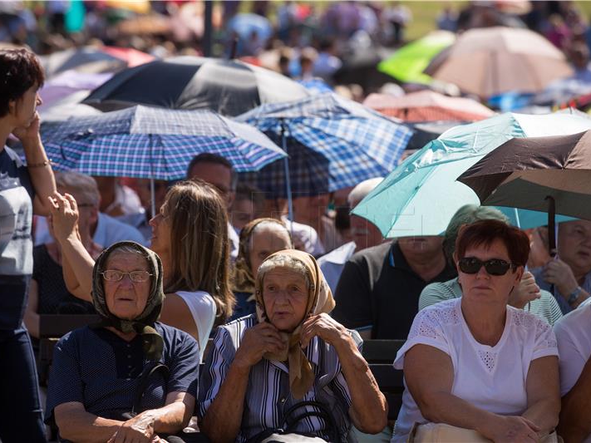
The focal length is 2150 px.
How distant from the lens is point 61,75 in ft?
73.9

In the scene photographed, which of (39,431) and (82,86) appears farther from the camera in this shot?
(82,86)

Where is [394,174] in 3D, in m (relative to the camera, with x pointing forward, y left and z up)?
(10.62, -0.49, 0.23)

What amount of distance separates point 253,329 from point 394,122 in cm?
685

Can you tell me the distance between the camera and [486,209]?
422 inches

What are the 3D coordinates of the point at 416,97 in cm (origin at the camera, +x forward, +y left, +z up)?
(2118, -119, 122)

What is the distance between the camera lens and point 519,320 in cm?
901

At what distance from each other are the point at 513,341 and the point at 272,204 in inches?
270

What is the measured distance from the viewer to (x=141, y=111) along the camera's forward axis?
12.7 m

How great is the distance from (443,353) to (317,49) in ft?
115

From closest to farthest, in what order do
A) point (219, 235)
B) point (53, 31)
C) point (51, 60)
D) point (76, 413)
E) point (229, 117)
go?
point (76, 413)
point (219, 235)
point (229, 117)
point (51, 60)
point (53, 31)

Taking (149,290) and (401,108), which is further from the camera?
(401,108)

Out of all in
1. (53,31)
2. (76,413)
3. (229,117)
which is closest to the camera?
(76,413)

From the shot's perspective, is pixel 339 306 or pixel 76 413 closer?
pixel 76 413

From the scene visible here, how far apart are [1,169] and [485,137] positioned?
2.58 m

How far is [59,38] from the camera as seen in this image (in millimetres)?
38955

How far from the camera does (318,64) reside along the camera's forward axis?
37158 millimetres

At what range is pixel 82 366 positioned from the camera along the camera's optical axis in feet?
27.6

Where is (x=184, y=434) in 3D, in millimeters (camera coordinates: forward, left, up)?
(8553, 443, -847)

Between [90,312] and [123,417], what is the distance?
3.37m

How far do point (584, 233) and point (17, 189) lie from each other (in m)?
4.77

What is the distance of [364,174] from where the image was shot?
1625 cm

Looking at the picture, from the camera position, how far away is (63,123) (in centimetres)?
1324
